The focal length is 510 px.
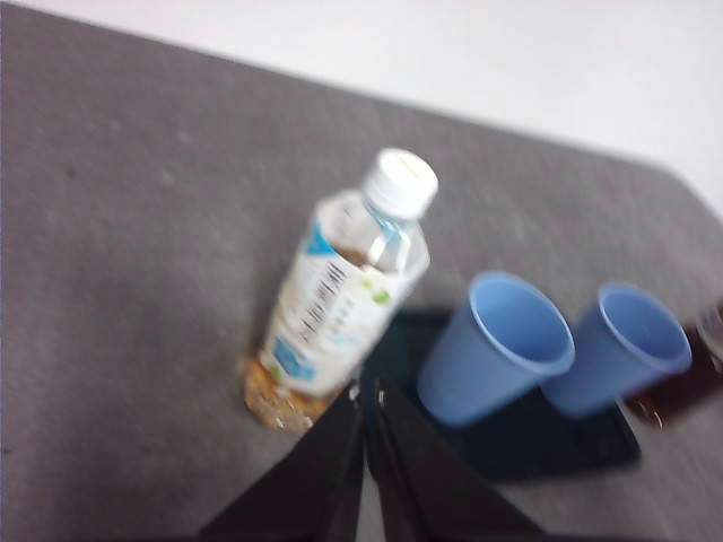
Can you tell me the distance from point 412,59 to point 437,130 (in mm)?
107

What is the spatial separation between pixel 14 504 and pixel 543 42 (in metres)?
0.818

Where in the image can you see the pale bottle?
[340, 296]

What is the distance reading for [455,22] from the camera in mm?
713

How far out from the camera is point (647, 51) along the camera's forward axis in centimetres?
82.1

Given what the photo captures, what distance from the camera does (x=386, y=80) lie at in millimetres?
758

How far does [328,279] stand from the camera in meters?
0.261

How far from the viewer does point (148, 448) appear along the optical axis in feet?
1.050

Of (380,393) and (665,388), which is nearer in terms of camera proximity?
(380,393)

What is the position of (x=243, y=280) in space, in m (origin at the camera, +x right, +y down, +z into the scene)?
(-0.108, 0.008, 0.437)

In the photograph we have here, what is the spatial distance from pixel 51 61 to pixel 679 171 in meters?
1.095

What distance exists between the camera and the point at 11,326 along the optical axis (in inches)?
13.36

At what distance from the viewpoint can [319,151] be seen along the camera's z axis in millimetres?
613

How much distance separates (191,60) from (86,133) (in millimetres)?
212

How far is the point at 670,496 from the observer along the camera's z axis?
0.456 meters

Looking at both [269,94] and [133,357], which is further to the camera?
[269,94]

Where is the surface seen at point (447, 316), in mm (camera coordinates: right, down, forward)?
(76, 44, 499)

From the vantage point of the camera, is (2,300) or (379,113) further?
(379,113)
